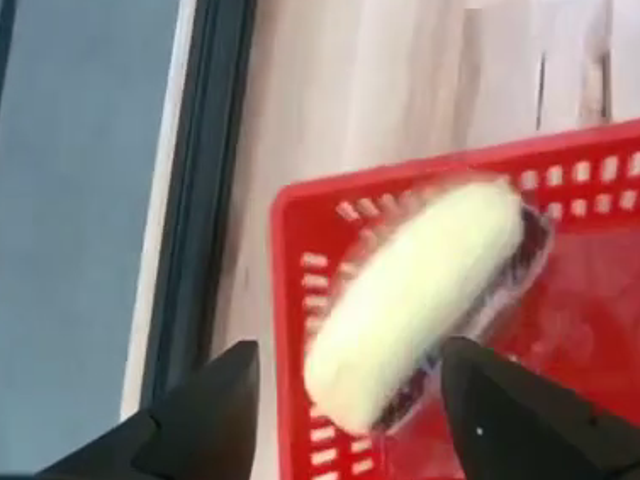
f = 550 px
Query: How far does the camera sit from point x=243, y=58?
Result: approximately 25.6 cm
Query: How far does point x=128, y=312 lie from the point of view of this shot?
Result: approximately 130.9 cm
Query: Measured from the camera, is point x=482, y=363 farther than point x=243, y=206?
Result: no
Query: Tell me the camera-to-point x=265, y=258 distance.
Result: approximately 23.9 cm
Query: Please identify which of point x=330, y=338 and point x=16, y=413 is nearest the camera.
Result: point x=330, y=338
